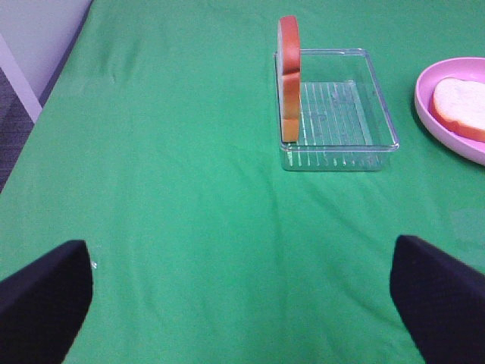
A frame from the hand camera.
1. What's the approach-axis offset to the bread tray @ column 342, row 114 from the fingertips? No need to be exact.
~41 cm
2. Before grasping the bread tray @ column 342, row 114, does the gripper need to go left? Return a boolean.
false
